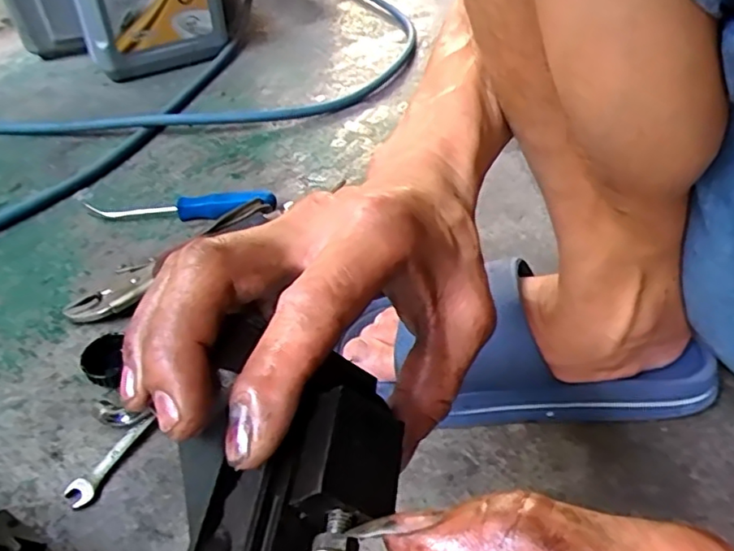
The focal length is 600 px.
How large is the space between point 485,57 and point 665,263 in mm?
174

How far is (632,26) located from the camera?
19.3 centimetres

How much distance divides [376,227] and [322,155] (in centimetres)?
54.5

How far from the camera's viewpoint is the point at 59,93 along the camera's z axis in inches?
34.20

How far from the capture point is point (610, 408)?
41.9 centimetres

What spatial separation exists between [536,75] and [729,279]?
0.152 metres

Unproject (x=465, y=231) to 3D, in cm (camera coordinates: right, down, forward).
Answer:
(4.0, -1.8, 24.0)

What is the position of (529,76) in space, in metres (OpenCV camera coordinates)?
(0.069, -0.085, 0.256)

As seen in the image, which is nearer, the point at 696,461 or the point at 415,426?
the point at 415,426

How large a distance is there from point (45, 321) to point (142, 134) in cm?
32.2

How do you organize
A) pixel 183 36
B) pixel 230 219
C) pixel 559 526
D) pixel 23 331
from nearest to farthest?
pixel 559 526
pixel 23 331
pixel 230 219
pixel 183 36

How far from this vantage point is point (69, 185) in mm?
666

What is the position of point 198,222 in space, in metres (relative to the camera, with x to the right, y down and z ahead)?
(-0.174, -0.055, 0.618)

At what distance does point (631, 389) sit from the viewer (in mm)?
417

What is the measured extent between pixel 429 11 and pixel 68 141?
0.697 meters

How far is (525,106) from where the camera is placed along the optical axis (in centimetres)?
27.2

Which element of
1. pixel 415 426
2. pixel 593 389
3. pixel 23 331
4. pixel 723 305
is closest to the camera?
pixel 415 426

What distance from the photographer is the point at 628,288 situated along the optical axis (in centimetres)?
35.6

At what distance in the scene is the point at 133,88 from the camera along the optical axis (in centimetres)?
88.7

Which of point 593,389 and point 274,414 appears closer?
point 274,414

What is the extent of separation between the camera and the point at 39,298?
532 millimetres

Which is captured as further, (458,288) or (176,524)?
(176,524)

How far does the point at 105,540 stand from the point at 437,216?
0.301 meters
